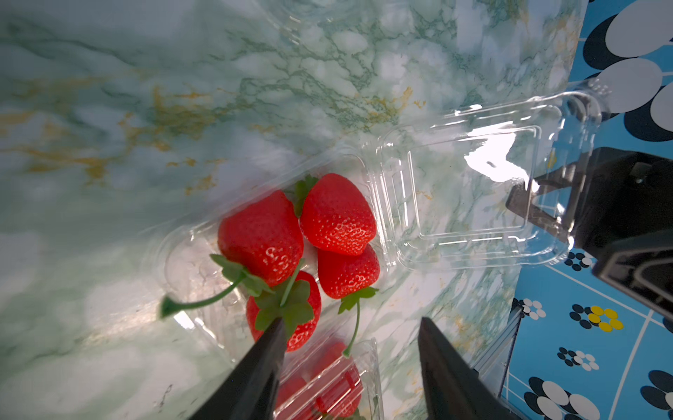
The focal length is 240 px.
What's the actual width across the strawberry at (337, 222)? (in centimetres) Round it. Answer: Approximately 4 centimetres.
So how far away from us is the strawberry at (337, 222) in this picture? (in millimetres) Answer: Approximately 122 millimetres.
